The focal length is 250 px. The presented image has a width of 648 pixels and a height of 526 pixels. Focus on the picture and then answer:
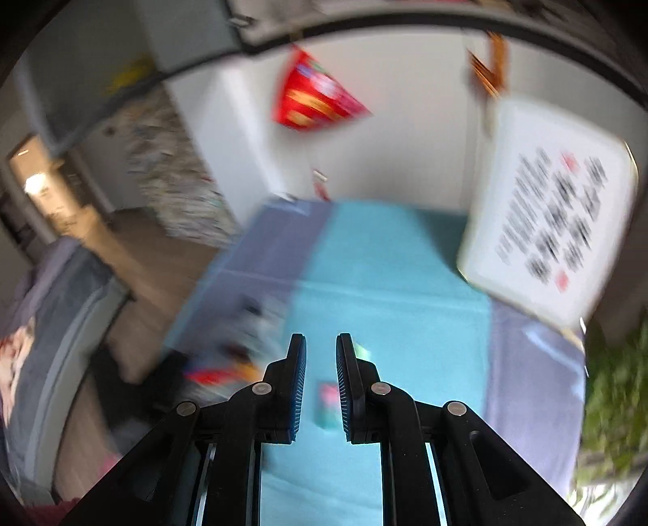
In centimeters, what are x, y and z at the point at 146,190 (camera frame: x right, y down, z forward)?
(-108.3, -52.5, 118.6)

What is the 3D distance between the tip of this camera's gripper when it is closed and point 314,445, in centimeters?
15.3

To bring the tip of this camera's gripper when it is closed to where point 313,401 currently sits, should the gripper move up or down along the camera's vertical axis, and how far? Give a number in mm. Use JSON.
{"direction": "down", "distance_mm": 95}

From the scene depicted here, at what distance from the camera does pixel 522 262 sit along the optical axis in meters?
0.216

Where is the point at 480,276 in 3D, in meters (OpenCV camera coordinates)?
(0.192, 0.000, 0.261)

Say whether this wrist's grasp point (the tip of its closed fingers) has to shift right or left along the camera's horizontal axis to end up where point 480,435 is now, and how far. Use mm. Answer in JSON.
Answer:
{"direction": "right", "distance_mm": 46}

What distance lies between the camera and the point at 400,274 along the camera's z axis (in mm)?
313

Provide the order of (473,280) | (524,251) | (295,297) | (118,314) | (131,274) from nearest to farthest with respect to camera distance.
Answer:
(524,251) → (473,280) → (295,297) → (118,314) → (131,274)

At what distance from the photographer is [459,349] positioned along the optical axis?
23.2 centimetres

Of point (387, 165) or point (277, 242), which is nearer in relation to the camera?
point (277, 242)

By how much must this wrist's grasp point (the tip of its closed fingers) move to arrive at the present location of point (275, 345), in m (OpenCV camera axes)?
(-0.058, 0.047, 0.161)

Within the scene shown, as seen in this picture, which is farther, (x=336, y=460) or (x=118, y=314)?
(x=118, y=314)

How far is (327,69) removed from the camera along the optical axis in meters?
0.398

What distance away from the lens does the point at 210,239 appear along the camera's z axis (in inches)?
50.63

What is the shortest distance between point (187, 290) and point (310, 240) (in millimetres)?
1037

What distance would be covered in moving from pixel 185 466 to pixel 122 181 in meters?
2.965

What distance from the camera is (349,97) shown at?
41.0 cm

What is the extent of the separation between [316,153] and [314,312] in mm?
472

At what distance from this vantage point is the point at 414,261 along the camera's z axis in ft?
1.047

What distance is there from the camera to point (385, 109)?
43.4 centimetres

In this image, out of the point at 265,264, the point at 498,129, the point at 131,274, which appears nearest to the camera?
the point at 498,129

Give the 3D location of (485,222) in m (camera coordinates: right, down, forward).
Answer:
(0.186, -0.061, 0.235)

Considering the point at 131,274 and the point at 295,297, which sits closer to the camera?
the point at 295,297

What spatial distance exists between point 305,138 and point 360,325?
1.679 feet

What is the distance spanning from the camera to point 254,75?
17.90 inches

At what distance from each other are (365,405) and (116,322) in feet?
5.628

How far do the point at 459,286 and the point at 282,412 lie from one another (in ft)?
0.919
